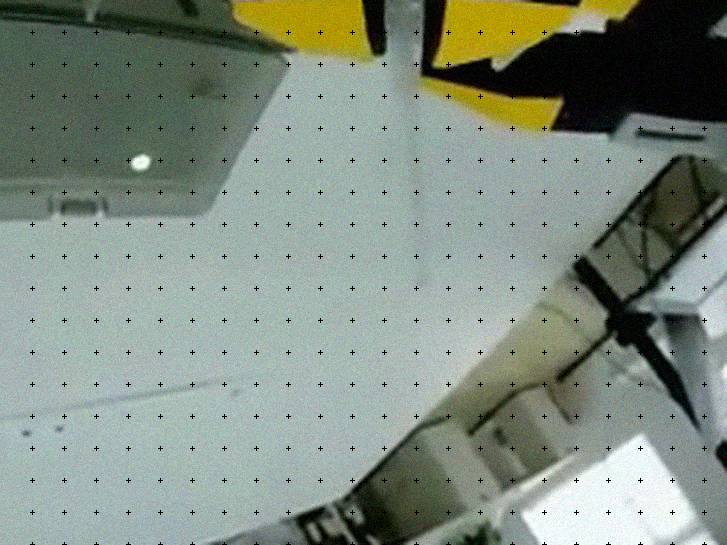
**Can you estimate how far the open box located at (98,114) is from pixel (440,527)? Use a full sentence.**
A straight line from pixel (440,527) to the open box located at (98,114) would be 3810 millimeters long.

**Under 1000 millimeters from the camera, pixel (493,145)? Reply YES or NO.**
YES

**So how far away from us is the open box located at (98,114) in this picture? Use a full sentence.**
The depth of the open box located at (98,114) is 261 millimeters.

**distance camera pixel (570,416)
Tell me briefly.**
The image puts pixel (570,416) at a depth of 5098 millimeters.

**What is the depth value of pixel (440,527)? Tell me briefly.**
Looking through the camera, pixel (440,527) is about 3582 millimeters away.

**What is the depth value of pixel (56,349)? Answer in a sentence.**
The distance between the camera and pixel (56,349) comes out to 405 millimeters.

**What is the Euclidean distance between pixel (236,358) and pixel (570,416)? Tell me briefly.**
Straight-line distance, pixel (236,358) to pixel (570,416): 5141 millimeters.

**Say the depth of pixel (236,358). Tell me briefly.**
Looking through the camera, pixel (236,358) is about 555 millimeters away.

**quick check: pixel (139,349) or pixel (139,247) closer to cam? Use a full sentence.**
Weighing pixel (139,349) against pixel (139,247) for camera distance, the nearer is pixel (139,247).

